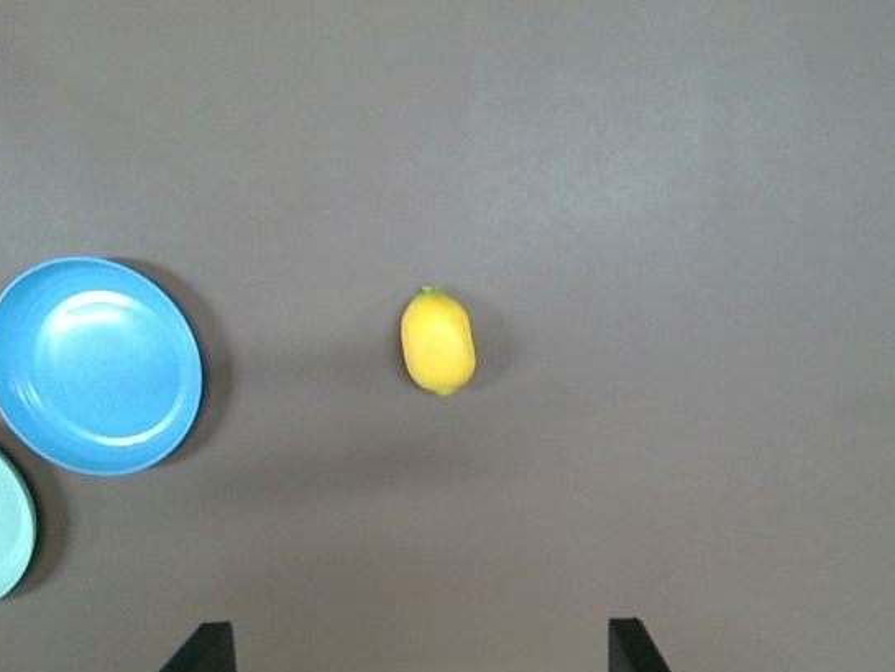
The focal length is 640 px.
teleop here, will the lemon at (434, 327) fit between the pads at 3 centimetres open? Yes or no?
No.

